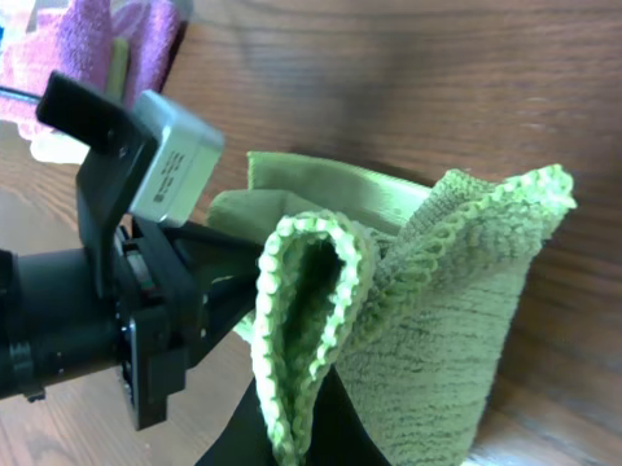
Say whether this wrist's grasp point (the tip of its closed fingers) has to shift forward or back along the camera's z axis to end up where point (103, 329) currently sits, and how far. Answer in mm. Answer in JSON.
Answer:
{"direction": "forward", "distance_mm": 70}

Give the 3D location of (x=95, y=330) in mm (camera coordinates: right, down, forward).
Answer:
(-86, 39, 163)

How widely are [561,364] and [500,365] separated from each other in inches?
0.86

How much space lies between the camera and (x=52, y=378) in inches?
6.35

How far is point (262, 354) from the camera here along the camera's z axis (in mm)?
74

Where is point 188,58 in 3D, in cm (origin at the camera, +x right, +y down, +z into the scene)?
(-10.9, -15.5, 36.7)

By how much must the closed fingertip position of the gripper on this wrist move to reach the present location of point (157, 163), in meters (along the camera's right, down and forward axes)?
(-0.050, -0.059, 0.051)

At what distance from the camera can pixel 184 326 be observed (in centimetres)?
16.2

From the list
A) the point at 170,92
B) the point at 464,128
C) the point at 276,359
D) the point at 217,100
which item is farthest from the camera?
the point at 170,92

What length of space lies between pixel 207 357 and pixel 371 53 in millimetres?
219

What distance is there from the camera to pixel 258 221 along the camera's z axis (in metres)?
0.25

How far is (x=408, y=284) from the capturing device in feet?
0.34

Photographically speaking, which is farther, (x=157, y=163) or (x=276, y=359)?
(x=157, y=163)

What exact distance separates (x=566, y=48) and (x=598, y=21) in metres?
0.01

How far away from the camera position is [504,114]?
19.5 centimetres

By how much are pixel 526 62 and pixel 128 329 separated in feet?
0.67

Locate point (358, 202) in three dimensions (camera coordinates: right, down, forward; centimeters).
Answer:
(2.5, -1.6, 22.4)

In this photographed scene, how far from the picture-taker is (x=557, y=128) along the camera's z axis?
0.18 m

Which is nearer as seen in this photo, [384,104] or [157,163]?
[157,163]

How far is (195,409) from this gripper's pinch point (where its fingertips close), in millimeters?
216

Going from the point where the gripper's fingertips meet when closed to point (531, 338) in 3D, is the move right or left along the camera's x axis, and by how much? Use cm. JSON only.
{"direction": "right", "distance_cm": 9.3}

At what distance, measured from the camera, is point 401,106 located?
0.23 meters

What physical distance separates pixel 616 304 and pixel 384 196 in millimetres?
105

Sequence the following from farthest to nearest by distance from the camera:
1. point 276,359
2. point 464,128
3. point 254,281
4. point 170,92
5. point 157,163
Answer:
point 170,92 → point 254,281 → point 464,128 → point 157,163 → point 276,359

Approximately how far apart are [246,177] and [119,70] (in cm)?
18.7

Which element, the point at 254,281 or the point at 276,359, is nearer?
the point at 276,359

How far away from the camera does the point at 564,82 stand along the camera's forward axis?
183mm
